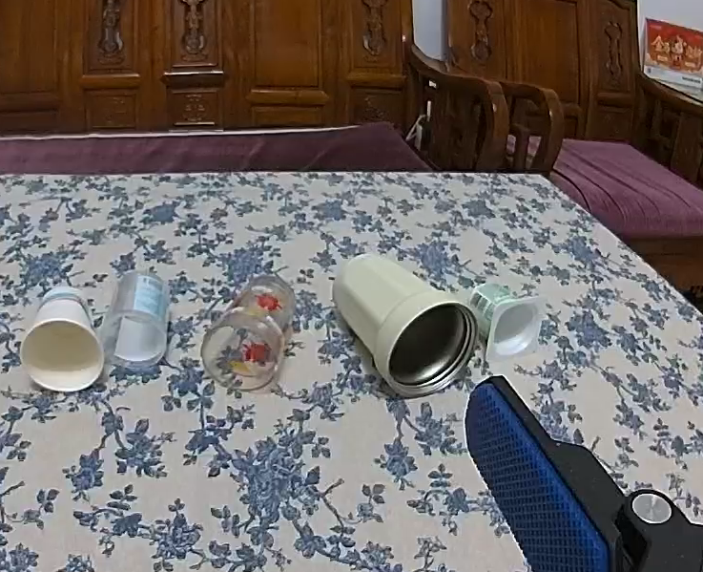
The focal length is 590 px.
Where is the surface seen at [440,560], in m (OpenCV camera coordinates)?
(0.066, 0.184, 0.364)

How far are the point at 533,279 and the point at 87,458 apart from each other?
538 mm

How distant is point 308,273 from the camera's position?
662mm

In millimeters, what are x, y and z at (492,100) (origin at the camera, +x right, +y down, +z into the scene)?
(274, -335, 1041)

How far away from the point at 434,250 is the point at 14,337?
19.71 inches

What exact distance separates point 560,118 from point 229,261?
2.474 ft

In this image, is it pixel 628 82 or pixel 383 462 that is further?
pixel 628 82

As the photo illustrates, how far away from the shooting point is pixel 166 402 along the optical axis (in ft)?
1.510

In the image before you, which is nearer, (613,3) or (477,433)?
(477,433)

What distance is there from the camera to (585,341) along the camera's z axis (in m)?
0.598

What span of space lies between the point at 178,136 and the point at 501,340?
108.7cm

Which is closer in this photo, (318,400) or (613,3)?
(318,400)

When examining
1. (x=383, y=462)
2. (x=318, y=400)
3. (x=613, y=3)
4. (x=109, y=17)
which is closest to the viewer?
(x=383, y=462)

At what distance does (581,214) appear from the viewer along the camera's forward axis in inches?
35.37

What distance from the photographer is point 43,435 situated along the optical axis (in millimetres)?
403

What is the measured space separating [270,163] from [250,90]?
1.059ft

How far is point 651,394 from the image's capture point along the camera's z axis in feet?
1.734

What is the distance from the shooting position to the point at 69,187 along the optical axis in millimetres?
791

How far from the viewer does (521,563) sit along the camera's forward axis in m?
0.365

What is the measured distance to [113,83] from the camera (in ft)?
4.484

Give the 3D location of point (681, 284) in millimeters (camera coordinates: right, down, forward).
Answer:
(831, 18, 1301)

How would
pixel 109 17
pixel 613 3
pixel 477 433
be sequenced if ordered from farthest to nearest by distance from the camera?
1. pixel 613 3
2. pixel 109 17
3. pixel 477 433

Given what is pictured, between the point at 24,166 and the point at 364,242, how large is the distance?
0.857 m
